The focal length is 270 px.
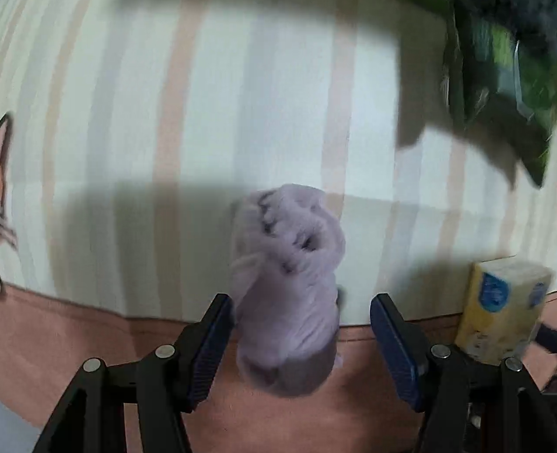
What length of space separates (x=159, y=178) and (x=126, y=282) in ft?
0.21

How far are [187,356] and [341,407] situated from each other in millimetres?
158

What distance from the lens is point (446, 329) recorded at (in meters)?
0.17

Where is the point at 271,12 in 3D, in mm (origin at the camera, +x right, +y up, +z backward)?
(-7, 125, -120)

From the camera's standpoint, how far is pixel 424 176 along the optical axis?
144mm

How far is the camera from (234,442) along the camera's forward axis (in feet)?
0.55

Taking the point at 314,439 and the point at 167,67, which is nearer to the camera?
the point at 167,67

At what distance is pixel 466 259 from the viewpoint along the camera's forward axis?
0.16 meters

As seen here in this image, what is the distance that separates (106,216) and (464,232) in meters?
0.23

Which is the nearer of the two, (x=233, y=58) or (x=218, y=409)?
(x=233, y=58)

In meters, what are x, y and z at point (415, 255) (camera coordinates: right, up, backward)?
(0.085, -0.018, -0.152)

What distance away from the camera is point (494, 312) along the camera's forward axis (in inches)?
5.38

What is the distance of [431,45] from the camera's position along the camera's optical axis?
0.420 feet

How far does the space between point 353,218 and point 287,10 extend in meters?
0.13

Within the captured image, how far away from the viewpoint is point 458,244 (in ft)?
0.50

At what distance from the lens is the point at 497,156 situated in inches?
5.75

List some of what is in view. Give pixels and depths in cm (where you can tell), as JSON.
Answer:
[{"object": "tablecloth", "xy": [255, 105], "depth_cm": 13.1}, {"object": "purple sock", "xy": [287, 302]}]
